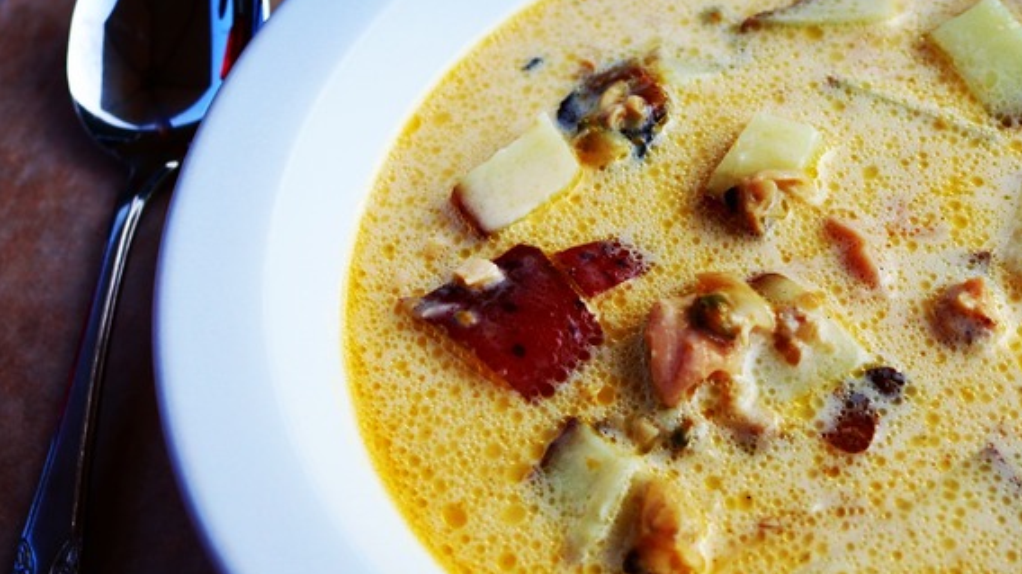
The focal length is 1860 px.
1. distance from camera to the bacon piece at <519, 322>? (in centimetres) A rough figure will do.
32 centimetres
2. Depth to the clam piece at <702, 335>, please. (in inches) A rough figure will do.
12 inches
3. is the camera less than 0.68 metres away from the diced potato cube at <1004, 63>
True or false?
true
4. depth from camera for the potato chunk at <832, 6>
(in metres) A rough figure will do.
0.36 metres
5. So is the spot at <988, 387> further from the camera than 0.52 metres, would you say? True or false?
false
